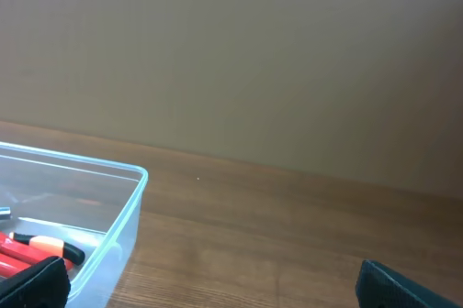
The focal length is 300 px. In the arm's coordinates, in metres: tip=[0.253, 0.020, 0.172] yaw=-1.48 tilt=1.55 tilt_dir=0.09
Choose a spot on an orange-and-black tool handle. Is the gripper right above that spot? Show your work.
Orange-and-black tool handle: pixel (50, 244)
Where the gripper would land: below the image
Gap right in the image ≈ -0.152 m
Gap up in the image ≈ 0.181 m
Image right, in the arm's axes = (cos(yaw), sin(yaw)) = (cos(-1.48), sin(-1.48)) = (0.091, -0.996)
Image up, in the arm's axes = (-sin(yaw), cos(yaw)) = (0.996, 0.091)
Move = gap right * image right + gap up * image up = -0.152 * (0.091, -0.996) + 0.181 * (0.996, 0.091) = (0.166, 0.168) m
New position = tip + move = (0.253, 0.020) + (0.166, 0.168) = (0.419, 0.188) m
Distance to move = sqrt(0.166^2 + 0.168^2) = 0.236 m
Lined up (within 0.02 m)? 0.236 >= 0.02, so no
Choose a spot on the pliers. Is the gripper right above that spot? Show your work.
Pliers: pixel (4, 255)
Where the gripper would land: below the image
Gap right in the image ≈ -0.179 m
Gap up in the image ≈ 0.146 m
Image right, in the arm's axes = (cos(yaw), sin(yaw)) = (cos(-1.48), sin(-1.48)) = (0.091, -0.996)
Image up, in the arm's axes = (-sin(yaw), cos(yaw)) = (0.996, 0.091)
Move = gap right * image right + gap up * image up = -0.179 * (0.091, -0.996) + 0.146 * (0.996, 0.091) = (0.129, 0.192) m
New position = tip + move = (0.253, 0.020) + (0.129, 0.192) = (0.382, 0.212) m
Distance to move = sqrt(0.129^2 + 0.192^2) = 0.231 m
Lined up (within 0.02 m)? 0.231 >= 0.02, so no
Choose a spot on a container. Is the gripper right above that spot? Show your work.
Container: pixel (71, 193)
Where the gripper would land: below the image
Gap right in the image ≈ -0.156 m
Gap up in the image ≈ 0.242 m
Image right, in the arm's axes = (cos(yaw), sin(yaw)) = (cos(-1.48), sin(-1.48)) = (0.091, -0.996)
Image up, in the arm's axes = (-sin(yaw), cos(yaw)) = (0.996, 0.091)
Move = gap right * image right + gap up * image up = -0.156 * (0.091, -0.996) + 0.242 * (0.996, 0.091) = (0.227, 0.177) m
New position = tip + move = (0.253, 0.020) + (0.227, 0.177) = (0.480, 0.197) m
Distance to move = sqrt(0.227^2 + 0.177^2) = 0.288 m
Lined up (within 0.02 m)? 0.288 >= 0.02, so no
